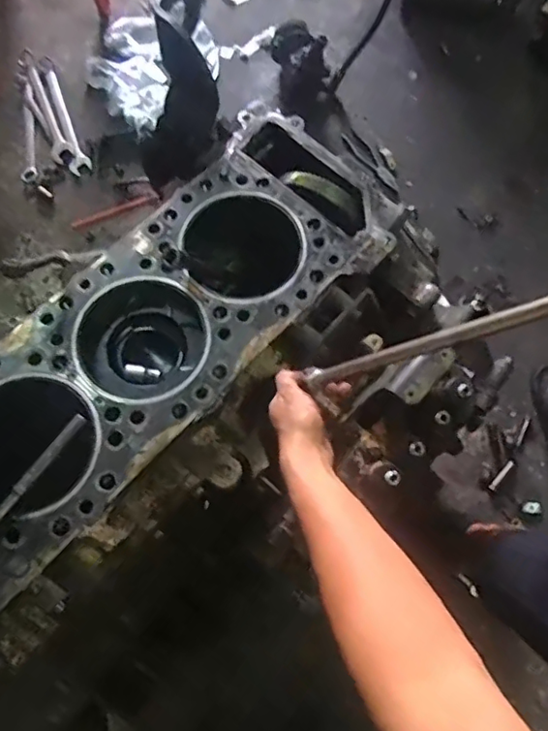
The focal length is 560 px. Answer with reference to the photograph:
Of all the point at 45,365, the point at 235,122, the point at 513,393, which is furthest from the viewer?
the point at 513,393

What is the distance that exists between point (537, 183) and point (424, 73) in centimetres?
48.7

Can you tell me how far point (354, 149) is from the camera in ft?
4.913

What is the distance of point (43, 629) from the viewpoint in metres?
0.544

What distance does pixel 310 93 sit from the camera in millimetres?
1470

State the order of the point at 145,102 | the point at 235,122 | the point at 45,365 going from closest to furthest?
1. the point at 45,365
2. the point at 235,122
3. the point at 145,102

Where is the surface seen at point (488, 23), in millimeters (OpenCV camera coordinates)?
(576, -917, 1511)

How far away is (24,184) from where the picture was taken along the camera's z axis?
4.994 feet

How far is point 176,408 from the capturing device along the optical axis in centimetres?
59.6

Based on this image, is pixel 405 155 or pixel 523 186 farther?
pixel 523 186

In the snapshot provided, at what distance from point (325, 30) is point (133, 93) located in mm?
582

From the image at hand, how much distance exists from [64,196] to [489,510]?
52.25 inches

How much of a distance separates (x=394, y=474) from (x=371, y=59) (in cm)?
139.7

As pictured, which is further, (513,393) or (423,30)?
(423,30)

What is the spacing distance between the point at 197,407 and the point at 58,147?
1212 millimetres

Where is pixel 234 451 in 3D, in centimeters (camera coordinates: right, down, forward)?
(-4.3, 9.4, 62.0)

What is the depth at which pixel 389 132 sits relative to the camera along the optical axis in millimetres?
1525

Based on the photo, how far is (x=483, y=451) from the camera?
1.333m

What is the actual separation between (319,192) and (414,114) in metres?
1.037

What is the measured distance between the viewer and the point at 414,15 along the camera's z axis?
155.3 centimetres

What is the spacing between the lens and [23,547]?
1.769 ft

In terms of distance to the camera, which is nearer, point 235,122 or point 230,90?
point 235,122

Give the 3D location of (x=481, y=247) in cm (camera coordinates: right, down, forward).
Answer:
(53.8, -30.5, 145.7)
